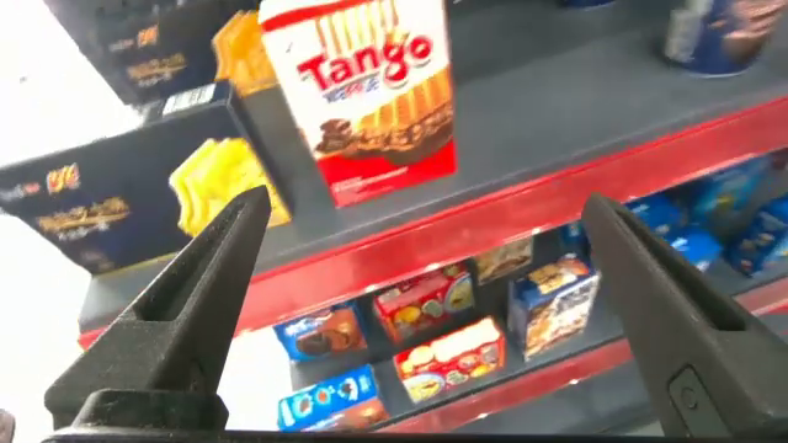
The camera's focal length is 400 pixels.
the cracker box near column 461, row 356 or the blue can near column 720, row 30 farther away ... cracker box
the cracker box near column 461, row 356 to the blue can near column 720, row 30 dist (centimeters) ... 43.0
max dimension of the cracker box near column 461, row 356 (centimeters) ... 15.0
